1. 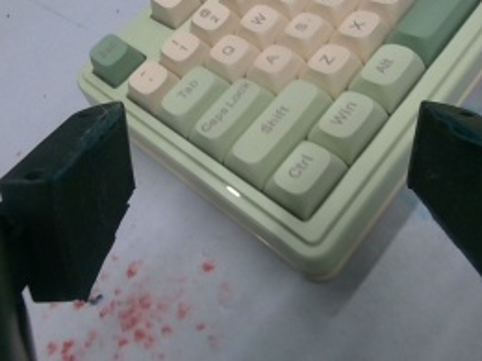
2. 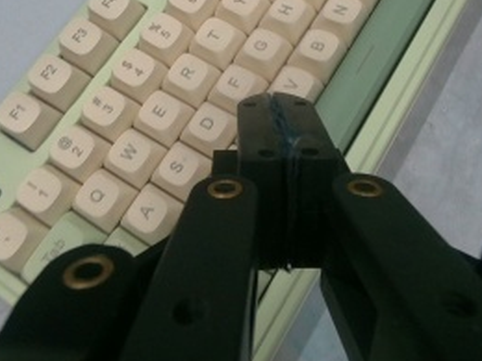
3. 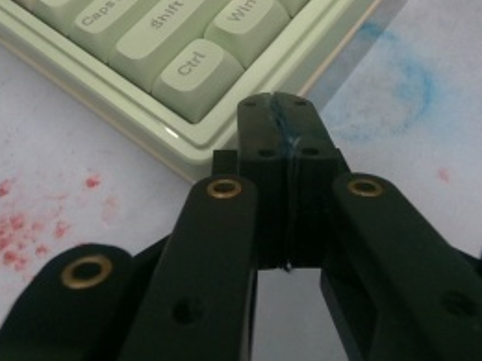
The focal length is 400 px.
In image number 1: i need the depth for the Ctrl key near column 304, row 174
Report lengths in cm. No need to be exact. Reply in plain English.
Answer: The Ctrl key near column 304, row 174 sits about 12 centimetres away.
